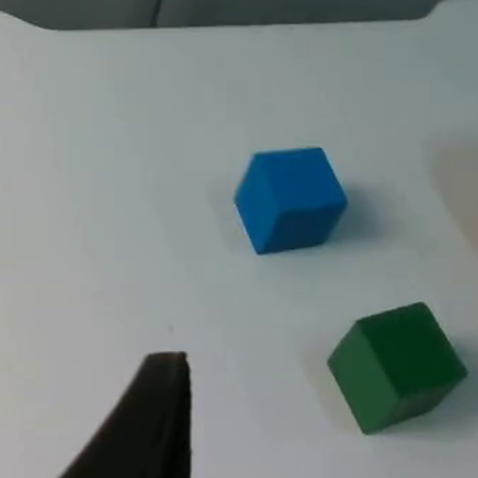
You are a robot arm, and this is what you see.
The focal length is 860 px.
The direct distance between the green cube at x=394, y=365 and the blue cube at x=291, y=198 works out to 12.3 centimetres.
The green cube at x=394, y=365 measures 6.7 centimetres across.
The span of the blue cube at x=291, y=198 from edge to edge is 7.2 centimetres.
